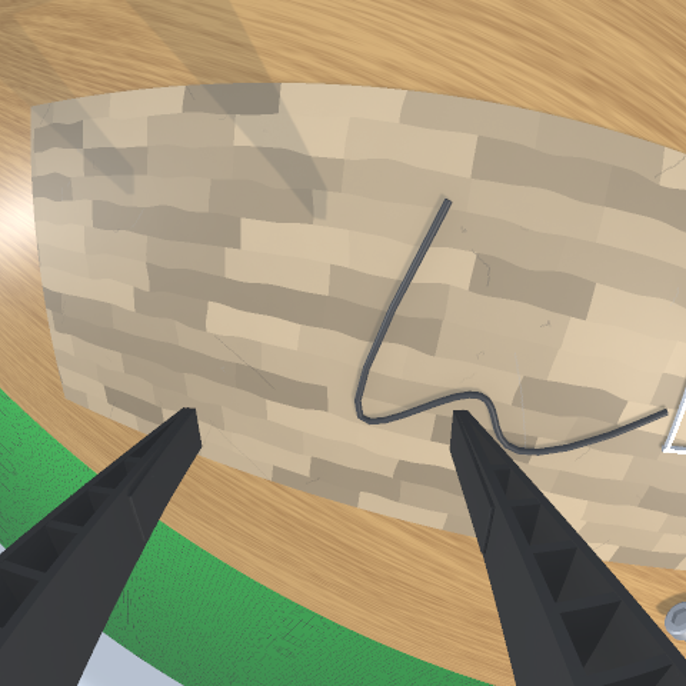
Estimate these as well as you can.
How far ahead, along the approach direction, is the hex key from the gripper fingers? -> Around 44 millimetres to go.
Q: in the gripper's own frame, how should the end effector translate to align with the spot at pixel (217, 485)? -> 83 millimetres left and 113 millimetres down, then it's aligned.
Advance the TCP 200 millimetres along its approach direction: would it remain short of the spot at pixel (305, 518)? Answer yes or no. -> No
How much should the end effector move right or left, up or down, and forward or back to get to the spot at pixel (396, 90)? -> Head 23 millimetres right, 102 millimetres up and 69 millimetres forward.
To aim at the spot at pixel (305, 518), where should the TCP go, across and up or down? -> Shift 24 millimetres left and 124 millimetres down.
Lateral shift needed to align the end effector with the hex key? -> I'd say 152 millimetres right.
